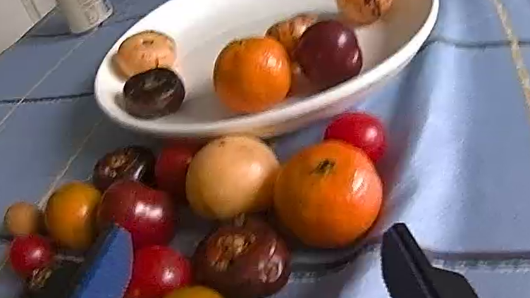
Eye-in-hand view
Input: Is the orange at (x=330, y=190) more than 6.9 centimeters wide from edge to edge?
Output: no
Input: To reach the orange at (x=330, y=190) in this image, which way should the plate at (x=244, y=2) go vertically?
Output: down
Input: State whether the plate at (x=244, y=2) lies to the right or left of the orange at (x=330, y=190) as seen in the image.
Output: left
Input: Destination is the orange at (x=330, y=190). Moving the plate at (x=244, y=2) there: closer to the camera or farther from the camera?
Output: closer
